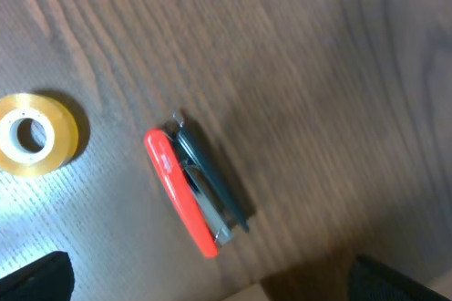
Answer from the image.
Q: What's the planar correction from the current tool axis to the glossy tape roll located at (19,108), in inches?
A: left: 4.8 inches / up: 0.8 inches
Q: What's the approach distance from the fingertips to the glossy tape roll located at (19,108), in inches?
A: 4.6 inches
